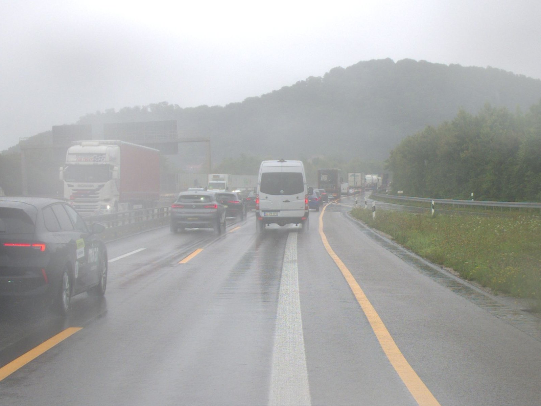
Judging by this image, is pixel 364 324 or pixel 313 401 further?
pixel 364 324

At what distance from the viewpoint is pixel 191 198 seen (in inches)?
1596

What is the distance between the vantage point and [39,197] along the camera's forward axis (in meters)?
12.9

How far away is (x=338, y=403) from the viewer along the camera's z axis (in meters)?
8.57

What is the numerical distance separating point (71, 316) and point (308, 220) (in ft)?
95.1

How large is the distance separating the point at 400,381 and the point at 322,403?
3.57 feet

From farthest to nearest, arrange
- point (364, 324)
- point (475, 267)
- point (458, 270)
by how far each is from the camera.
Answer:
point (458, 270), point (475, 267), point (364, 324)

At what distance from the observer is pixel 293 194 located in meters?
41.7

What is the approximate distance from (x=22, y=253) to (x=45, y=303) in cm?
61

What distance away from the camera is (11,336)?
1259cm

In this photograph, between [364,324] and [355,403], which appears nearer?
[355,403]

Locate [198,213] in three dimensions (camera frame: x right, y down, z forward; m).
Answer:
(-2.53, 0.36, 40.57)

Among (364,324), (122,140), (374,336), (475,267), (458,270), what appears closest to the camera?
(374,336)

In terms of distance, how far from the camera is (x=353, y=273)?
2170 centimetres

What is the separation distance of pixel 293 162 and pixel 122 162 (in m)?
18.2

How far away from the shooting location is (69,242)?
513 inches

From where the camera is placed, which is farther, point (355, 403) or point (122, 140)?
point (122, 140)

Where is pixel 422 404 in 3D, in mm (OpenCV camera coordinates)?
(1111, 1457, 8463)

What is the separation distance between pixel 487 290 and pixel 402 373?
31.0 feet

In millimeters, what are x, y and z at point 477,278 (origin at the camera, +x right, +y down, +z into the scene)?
(3779, 1379, 21135)

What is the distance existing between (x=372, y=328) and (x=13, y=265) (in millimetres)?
4128

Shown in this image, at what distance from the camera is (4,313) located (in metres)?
12.6

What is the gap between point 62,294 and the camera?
12876 millimetres
